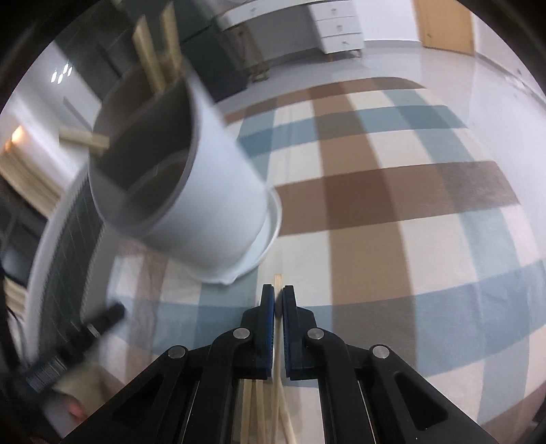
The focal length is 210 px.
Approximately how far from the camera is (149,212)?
4.77 inches

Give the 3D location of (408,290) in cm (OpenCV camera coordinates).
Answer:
(9.7, 4.0, 13.1)

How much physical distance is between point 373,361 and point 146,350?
242mm

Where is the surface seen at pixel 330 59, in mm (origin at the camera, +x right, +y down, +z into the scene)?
(428, -1453, 1221)

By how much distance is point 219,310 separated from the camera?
0.178 m

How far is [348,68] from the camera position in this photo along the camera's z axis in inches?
42.30

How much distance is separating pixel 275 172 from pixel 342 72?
1402mm

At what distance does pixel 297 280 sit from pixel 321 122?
21.7cm

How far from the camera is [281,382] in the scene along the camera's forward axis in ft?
0.430

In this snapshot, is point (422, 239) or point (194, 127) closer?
point (194, 127)

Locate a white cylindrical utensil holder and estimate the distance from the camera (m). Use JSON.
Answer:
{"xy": [204, 204], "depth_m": 0.113}

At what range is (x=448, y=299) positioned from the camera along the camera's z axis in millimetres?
114

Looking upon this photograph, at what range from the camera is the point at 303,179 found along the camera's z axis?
0.216 metres

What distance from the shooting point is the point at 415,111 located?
210mm

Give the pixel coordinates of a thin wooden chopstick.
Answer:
(278, 279)

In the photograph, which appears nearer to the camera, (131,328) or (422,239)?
(422,239)

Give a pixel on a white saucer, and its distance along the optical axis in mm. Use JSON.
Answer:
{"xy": [273, 218], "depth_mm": 185}

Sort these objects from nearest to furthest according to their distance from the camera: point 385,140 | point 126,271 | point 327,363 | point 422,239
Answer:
1. point 327,363
2. point 422,239
3. point 385,140
4. point 126,271

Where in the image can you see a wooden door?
[443, 24]

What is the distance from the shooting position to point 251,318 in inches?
3.61

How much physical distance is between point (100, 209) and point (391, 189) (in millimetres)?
245
